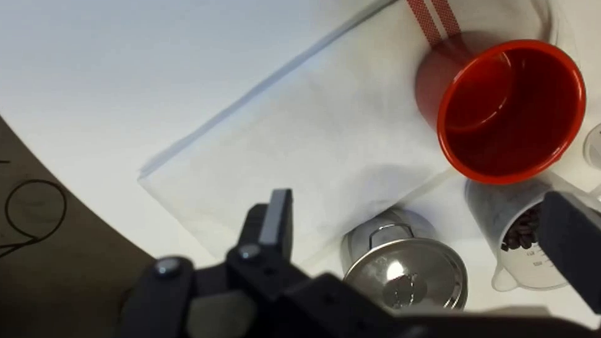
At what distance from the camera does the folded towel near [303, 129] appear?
It's roughly 35.7 centimetres from the lens.

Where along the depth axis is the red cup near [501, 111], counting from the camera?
It's about 34.0 centimetres away.

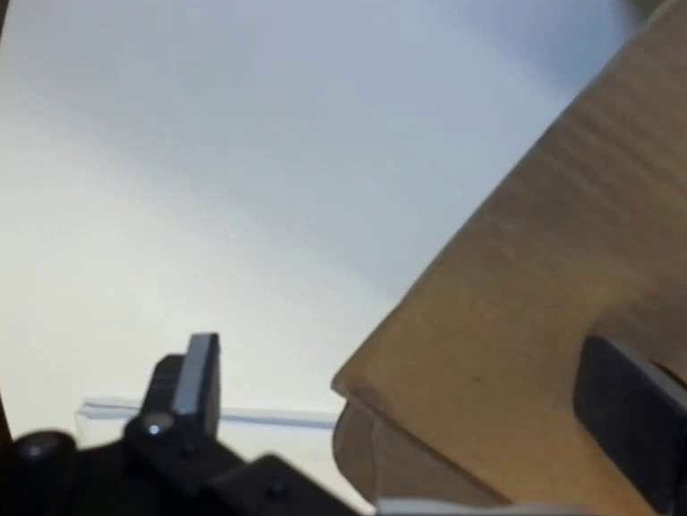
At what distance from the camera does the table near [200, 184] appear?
It's roughly 33.0 centimetres from the lens.

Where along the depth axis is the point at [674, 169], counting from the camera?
It's about 14.5 centimetres away.

